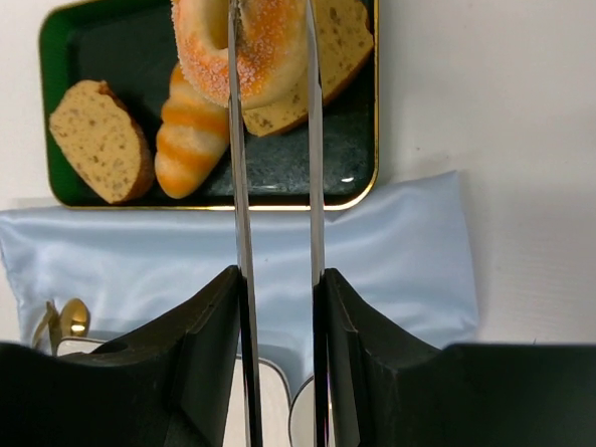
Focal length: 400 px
> Please report the distance between the lens and pixel (261, 119).
Pixel (261, 119) sits about 11.0 inches away.
> So which is further, pixel (85, 239) or pixel (473, 331)?
I think pixel (85, 239).
> At what distance from the camera does pixel (36, 332) appear?
Roughly 16.7 inches from the viewpoint.
